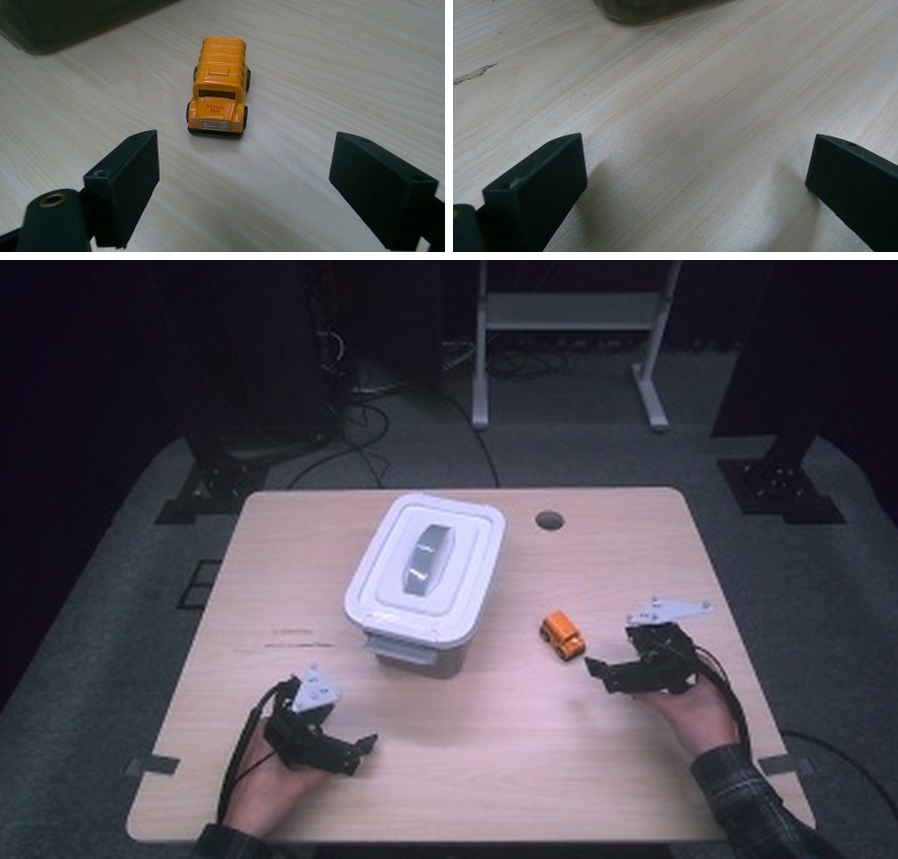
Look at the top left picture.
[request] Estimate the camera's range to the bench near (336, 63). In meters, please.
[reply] 0.193
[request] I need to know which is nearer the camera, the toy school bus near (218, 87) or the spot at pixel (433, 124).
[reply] toy school bus near (218, 87)
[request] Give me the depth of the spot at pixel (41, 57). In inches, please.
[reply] 7.8
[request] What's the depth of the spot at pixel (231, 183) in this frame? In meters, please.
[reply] 0.143
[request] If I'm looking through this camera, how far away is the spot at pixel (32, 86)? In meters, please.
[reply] 0.182
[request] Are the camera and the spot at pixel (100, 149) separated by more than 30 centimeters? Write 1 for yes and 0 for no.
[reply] 0
